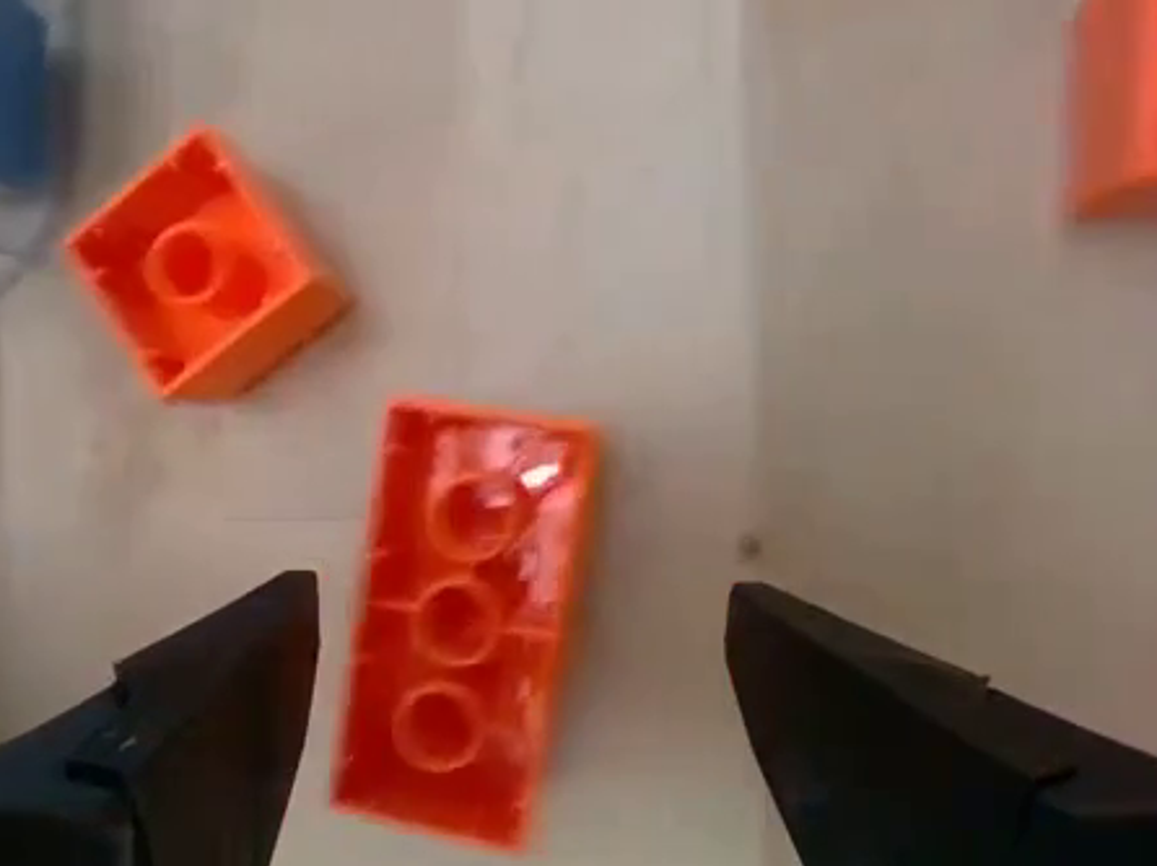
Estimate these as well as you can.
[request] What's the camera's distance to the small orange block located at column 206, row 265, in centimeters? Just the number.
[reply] 13.8
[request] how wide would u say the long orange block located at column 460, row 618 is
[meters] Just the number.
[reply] 0.032
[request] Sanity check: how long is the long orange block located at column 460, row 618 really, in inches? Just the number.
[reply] 2.6
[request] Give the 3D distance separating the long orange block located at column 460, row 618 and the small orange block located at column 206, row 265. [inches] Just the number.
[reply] 2.8
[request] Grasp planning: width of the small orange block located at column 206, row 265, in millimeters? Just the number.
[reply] 34
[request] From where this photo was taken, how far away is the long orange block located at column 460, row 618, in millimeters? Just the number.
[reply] 130
